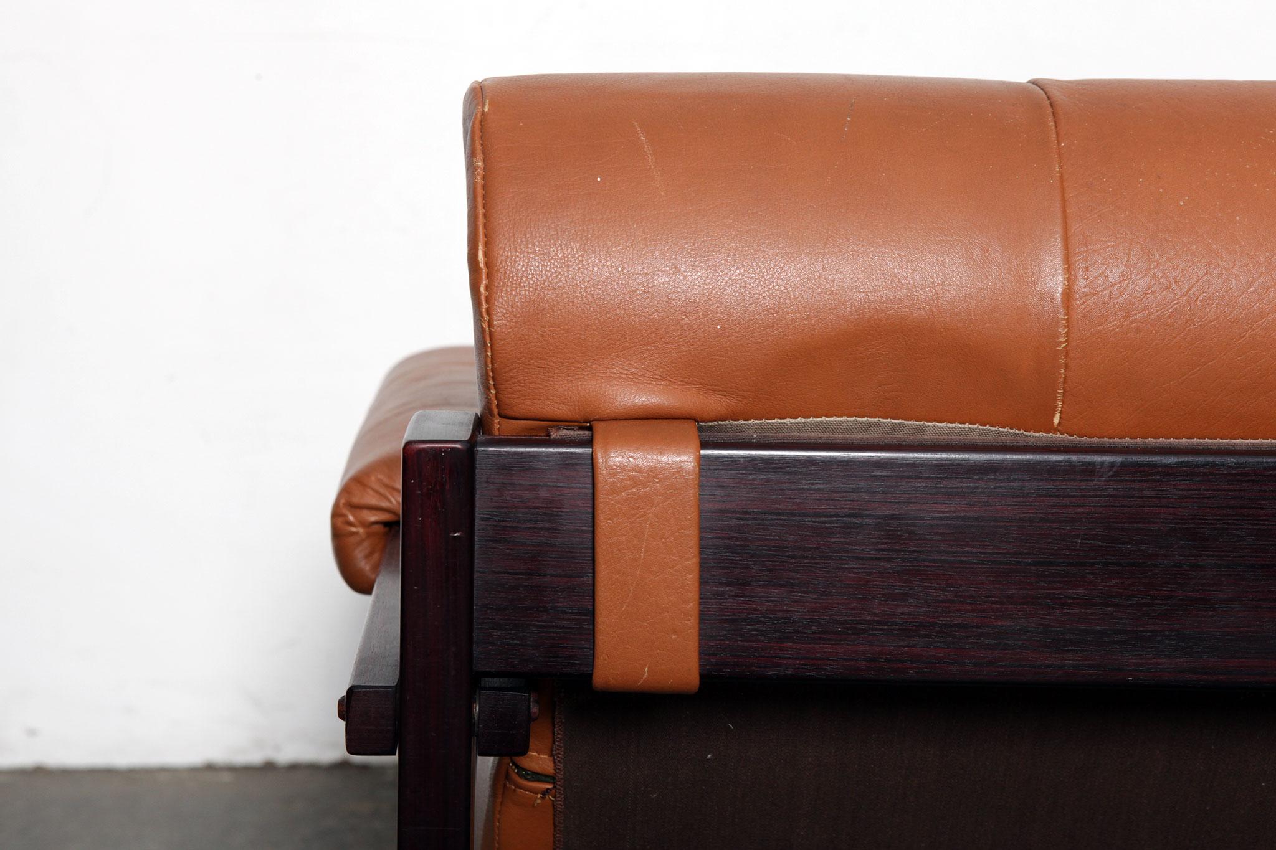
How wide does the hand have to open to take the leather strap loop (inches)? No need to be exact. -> Approximately 2 inches.
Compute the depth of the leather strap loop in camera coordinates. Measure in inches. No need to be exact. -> Approximately 38 inches.
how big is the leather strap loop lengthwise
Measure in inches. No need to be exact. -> Approximately 6 inches.
